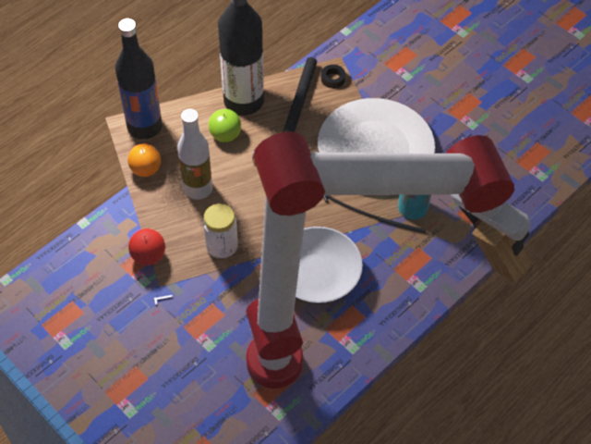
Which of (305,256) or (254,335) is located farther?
(305,256)

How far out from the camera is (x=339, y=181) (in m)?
1.425

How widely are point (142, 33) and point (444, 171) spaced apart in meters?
2.159

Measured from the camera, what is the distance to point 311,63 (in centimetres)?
227.7

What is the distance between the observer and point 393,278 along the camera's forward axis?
2.010m

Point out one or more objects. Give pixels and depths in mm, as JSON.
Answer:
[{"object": "bottle", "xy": [138, 86], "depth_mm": 2049}]

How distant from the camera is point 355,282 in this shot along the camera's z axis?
195.8 centimetres

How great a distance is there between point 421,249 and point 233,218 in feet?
1.254

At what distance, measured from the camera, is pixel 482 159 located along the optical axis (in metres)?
1.508

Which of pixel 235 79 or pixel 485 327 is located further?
pixel 485 327

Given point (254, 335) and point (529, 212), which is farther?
point (529, 212)

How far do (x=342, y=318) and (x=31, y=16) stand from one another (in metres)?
2.005

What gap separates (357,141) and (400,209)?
198 millimetres

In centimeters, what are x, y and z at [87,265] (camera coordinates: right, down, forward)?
(-40.4, 8.5, 201.8)

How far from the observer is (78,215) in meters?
3.047

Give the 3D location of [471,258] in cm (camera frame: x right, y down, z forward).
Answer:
(34.5, 7.1, 203.7)

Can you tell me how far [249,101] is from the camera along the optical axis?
2191mm

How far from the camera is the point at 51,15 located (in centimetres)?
348.7
